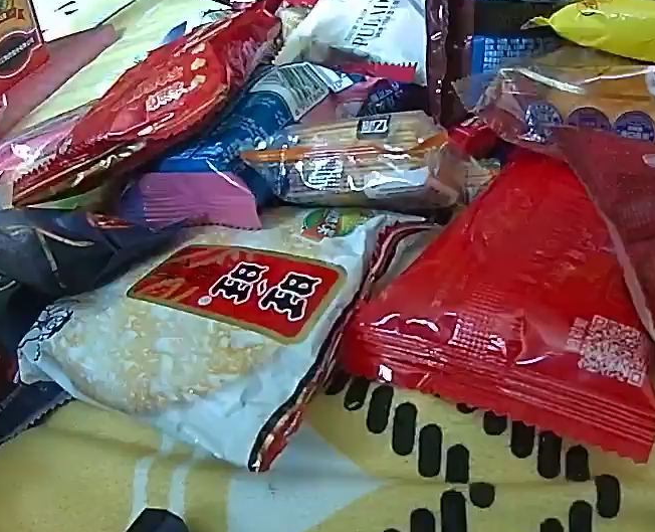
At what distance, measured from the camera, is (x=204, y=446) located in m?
0.108

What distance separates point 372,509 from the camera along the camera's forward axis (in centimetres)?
9.9

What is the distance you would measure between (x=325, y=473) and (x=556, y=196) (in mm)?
92

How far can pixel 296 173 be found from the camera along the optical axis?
151 mm

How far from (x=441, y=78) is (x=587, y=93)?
51 millimetres

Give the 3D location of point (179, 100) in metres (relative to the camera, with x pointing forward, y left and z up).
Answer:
(0.163, 0.042, 0.046)

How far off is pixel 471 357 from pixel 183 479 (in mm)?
61

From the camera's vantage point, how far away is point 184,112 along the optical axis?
16.0 cm

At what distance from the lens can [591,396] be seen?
0.323ft

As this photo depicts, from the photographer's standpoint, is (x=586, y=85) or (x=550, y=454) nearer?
(x=550, y=454)

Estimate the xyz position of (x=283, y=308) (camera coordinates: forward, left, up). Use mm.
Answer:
(127, 9, -9)

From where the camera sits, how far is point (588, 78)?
6.00 inches

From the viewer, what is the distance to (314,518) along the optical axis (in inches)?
3.95

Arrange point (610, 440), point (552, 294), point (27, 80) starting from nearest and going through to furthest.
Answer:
point (610, 440), point (552, 294), point (27, 80)

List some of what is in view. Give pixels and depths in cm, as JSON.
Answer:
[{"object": "red packet", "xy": [516, 315], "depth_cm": 11.4}]

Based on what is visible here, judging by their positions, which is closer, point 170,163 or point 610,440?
point 610,440

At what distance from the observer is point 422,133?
0.465 ft

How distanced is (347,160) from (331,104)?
40 mm
